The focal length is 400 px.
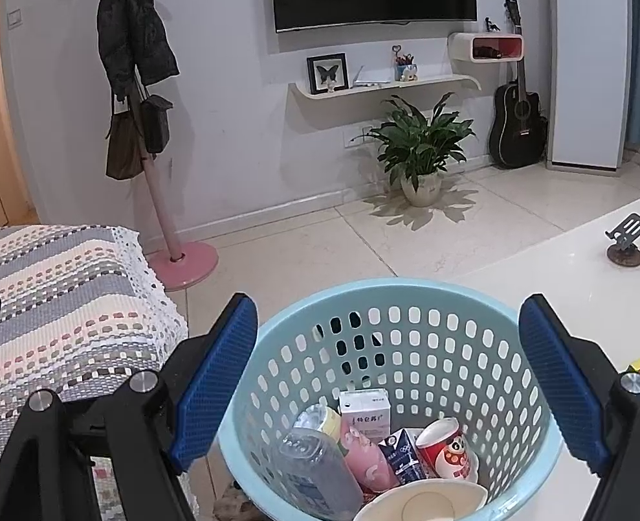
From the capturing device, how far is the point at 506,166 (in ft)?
7.12

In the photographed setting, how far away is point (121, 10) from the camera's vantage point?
1017 mm

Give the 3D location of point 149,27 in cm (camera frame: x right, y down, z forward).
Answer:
(-61.7, -74.4, 109.9)

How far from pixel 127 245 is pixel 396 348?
32.9 centimetres

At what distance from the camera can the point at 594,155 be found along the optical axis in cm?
192.2

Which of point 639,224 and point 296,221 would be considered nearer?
point 639,224

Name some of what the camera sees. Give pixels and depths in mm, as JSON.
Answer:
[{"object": "pale blue perforated plastic basket", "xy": [393, 348], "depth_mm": 430}]

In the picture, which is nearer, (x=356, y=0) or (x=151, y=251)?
(x=356, y=0)

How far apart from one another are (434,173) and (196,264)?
120.0cm

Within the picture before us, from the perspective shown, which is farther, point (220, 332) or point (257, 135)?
point (257, 135)

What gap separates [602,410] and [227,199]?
6.395 feet

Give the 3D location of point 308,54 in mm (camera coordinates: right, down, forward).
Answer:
(-81, -943, 1676)

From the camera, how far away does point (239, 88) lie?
1668 millimetres

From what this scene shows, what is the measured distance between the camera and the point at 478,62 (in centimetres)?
174.1

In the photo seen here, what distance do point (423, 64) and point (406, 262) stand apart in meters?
1.08

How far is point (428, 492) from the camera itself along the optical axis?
10.34 inches

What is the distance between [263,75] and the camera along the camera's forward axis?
65.77 inches

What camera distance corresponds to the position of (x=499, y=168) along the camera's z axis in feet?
7.18
